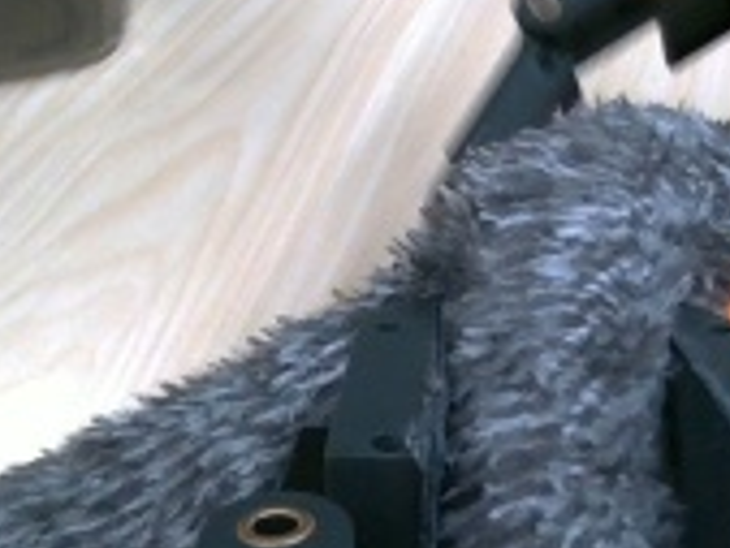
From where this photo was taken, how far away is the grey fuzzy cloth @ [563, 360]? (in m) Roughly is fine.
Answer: approx. 0.09 m
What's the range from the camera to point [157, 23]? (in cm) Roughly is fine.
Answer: approx. 34 cm
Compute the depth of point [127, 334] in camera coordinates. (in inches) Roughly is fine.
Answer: approx. 10 in
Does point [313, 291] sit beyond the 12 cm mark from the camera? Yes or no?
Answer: yes
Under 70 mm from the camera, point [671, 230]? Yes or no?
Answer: no
